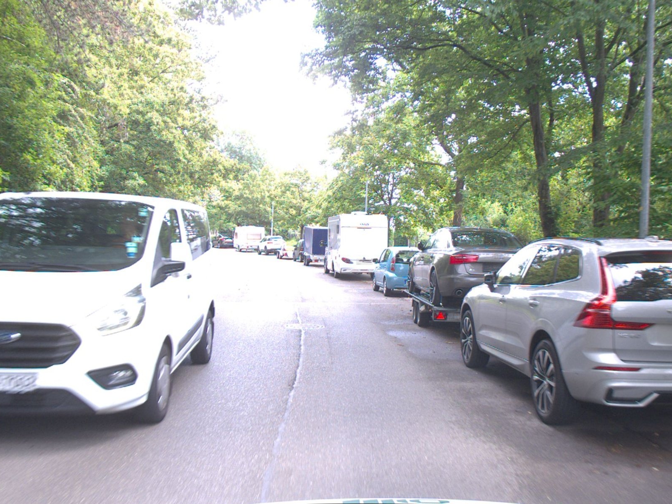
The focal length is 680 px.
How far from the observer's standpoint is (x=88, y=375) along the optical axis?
5.55 meters

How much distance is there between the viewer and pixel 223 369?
8.50 meters

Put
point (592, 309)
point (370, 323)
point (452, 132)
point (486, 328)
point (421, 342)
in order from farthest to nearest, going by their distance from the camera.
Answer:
point (452, 132)
point (370, 323)
point (421, 342)
point (486, 328)
point (592, 309)

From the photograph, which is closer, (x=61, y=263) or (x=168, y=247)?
(x=61, y=263)

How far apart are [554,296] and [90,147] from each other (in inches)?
689

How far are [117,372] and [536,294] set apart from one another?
13.0ft

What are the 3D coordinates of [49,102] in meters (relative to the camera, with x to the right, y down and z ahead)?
(-6.79, -3.38, 16.33)

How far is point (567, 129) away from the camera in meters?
18.1

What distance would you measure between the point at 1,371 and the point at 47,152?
10.7m

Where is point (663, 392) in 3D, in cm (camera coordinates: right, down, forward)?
(256, 105, 522)

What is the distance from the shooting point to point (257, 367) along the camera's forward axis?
8683 millimetres

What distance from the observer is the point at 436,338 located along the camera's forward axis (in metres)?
11.7

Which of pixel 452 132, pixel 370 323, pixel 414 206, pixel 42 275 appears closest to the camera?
pixel 42 275

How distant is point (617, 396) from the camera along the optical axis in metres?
5.33

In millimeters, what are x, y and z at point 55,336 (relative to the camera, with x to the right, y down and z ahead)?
(-2277, 650, 5600)

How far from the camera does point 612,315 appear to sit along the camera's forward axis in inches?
214

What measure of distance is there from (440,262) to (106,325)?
7.05m

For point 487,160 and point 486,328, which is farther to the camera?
point 487,160

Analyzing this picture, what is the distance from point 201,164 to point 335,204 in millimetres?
20213

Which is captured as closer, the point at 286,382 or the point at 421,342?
the point at 286,382

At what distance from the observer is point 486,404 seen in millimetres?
6770

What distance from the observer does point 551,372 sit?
6.00 metres

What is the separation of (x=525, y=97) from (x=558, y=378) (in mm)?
11125
